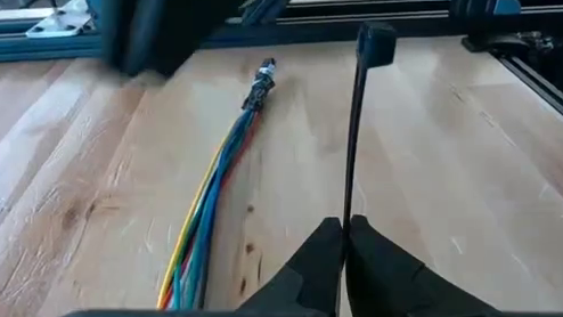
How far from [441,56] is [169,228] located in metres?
0.29

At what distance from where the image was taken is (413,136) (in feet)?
0.81

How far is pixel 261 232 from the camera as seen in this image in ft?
0.63

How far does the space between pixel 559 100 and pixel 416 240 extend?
0.633 feet

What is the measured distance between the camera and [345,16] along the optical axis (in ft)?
1.26

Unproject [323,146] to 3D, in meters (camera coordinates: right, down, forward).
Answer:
(0.028, -0.008, 0.246)

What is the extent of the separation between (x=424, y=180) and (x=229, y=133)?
13.0 centimetres

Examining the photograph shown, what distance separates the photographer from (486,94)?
0.28 metres

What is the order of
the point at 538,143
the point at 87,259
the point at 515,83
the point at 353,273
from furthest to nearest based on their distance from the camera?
the point at 515,83
the point at 538,143
the point at 87,259
the point at 353,273

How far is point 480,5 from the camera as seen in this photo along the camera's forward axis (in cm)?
36.0

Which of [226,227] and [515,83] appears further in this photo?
[515,83]

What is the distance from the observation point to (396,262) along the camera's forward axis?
2.88 inches

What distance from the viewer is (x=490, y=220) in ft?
0.61

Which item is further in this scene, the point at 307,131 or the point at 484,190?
the point at 307,131

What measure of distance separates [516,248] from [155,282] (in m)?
0.17

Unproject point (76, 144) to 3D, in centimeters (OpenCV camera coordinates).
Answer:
(-14.1, -1.0, 26.5)

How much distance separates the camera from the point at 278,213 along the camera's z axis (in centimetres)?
20.1

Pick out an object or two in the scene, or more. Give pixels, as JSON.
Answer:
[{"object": "cables", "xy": [214, 195]}, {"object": "thin black zip tie", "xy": [352, 133]}]
